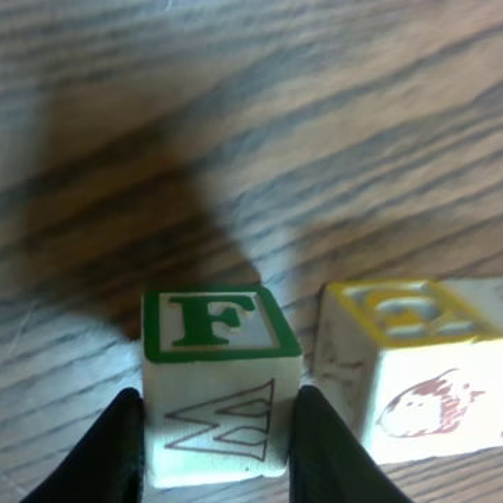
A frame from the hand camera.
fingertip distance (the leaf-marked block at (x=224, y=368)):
1.9 centimeters
